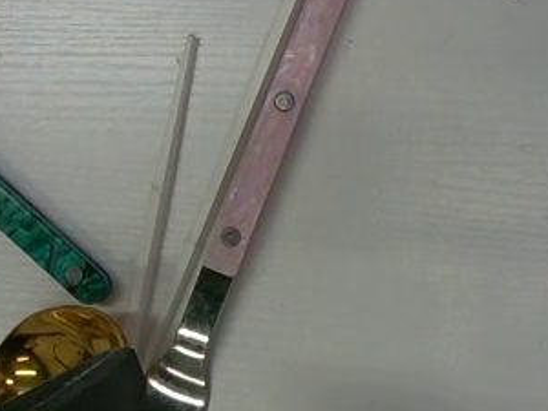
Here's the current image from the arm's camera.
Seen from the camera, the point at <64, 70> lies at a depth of 9.8 inches.
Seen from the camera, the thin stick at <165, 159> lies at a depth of 9.6 inches.
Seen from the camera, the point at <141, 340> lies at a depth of 9.7 inches.
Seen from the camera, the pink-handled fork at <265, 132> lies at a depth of 9.3 inches.
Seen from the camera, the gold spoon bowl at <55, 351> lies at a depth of 8.5 inches.
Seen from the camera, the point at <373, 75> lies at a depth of 9.3 inches.
